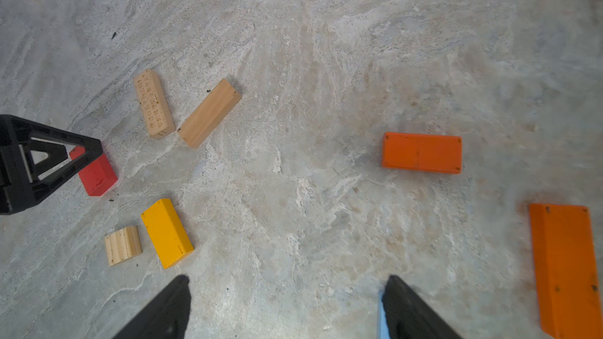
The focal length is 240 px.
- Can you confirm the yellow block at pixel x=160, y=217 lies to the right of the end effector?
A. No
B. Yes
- A. No
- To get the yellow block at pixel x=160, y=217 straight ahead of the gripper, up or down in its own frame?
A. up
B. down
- B. down
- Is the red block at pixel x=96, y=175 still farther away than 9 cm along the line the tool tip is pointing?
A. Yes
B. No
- A. Yes
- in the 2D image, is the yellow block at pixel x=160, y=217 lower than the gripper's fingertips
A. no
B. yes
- A. no
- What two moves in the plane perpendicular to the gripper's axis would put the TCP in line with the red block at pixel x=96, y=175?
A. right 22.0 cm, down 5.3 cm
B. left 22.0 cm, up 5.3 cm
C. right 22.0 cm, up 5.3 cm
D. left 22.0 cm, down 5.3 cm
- D. left 22.0 cm, down 5.3 cm
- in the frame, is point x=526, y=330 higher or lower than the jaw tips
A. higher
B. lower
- B. lower
